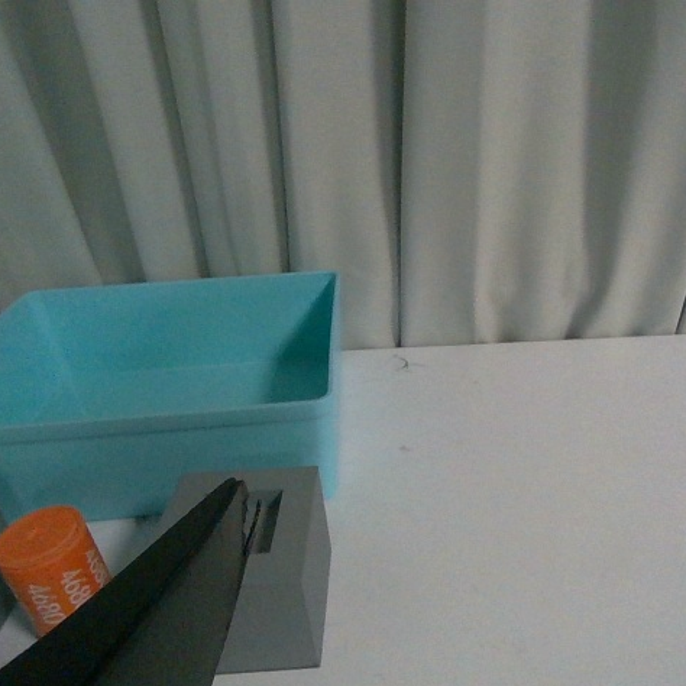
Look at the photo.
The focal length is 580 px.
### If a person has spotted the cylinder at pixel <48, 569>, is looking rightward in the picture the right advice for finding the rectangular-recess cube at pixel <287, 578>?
Yes.

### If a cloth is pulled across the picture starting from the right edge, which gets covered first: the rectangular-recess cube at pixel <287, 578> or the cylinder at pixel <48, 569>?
The rectangular-recess cube.

